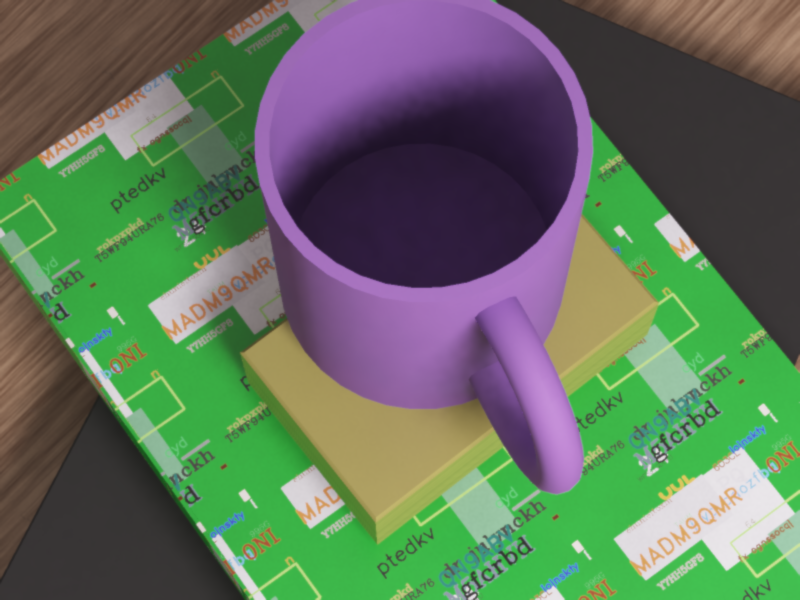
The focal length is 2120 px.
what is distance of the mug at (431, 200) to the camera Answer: 519 millimetres
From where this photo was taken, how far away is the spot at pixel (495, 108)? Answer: 490 millimetres
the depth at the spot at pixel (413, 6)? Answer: 449 millimetres
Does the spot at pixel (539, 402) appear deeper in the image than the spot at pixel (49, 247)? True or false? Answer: false
